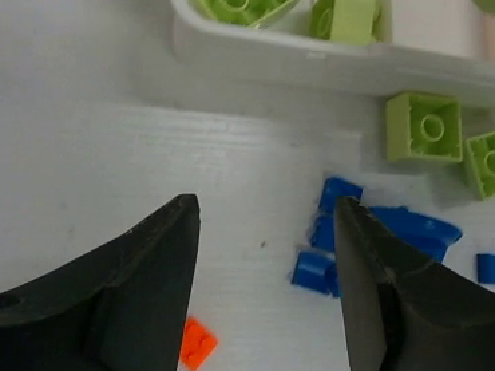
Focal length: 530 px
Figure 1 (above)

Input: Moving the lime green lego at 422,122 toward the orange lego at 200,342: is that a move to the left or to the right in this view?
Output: Left
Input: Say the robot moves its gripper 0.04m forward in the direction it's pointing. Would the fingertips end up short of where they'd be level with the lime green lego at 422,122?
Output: Yes
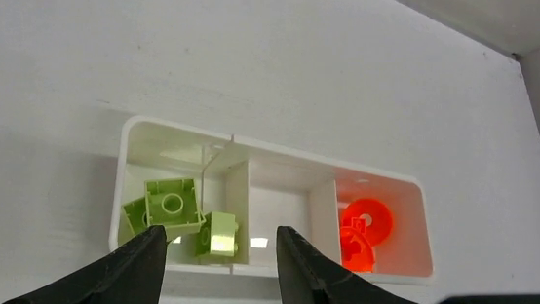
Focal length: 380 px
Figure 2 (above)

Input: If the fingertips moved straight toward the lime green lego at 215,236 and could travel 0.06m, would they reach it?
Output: No
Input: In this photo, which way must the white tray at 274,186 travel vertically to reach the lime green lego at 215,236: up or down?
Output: Down
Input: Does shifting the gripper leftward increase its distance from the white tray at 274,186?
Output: Yes
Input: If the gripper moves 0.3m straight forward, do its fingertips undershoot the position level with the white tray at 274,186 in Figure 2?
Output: No
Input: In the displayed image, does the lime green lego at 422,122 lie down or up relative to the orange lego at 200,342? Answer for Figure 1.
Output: Up
